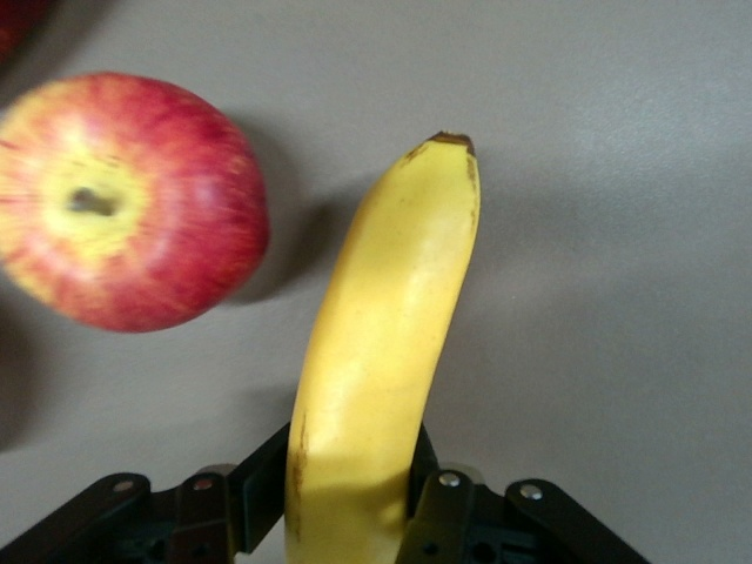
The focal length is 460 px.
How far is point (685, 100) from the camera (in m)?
0.175
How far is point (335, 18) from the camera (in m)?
0.169
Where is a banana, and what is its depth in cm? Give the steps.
Location: (390, 300)
Opposite edges: (311, 333), (436, 364)
Apparent size = √((436 - 311)² + (364 - 333)²) = 129 px
True size ≈ 3.6 cm
Depth = focal length · true size / apparent size = 460 · 3.6 / 129 = 12.8 cm
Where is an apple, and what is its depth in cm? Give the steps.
Location: (134, 216)
Opposite edges: (134, 75), (134, 331)
Apparent size = 331 - 75 = 256 px
True size ≈ 6.8 cm
Depth = focal length · true size / apparent size = 460 · 6.8 / 256 = 12.2 cm
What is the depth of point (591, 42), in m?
0.172
